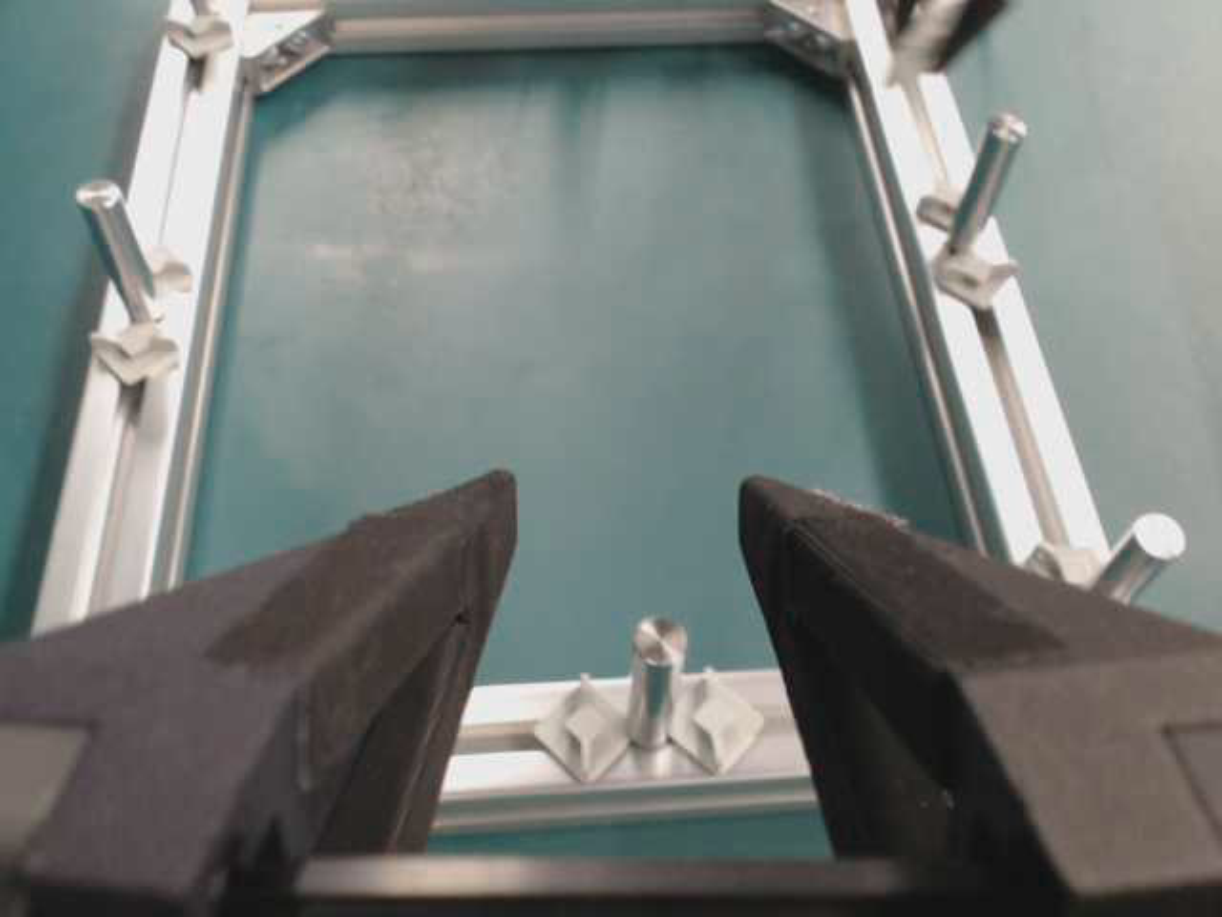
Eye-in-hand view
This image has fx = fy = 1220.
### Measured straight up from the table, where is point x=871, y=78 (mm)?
21

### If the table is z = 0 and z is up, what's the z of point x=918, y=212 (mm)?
28

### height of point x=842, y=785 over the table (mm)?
225

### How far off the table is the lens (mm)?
331

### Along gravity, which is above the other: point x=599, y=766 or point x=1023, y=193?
point x=599, y=766

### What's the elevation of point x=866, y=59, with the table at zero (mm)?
22

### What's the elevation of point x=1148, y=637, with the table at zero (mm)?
268

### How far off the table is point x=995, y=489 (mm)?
24

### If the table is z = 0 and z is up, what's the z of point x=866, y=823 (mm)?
228

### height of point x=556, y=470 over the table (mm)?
0

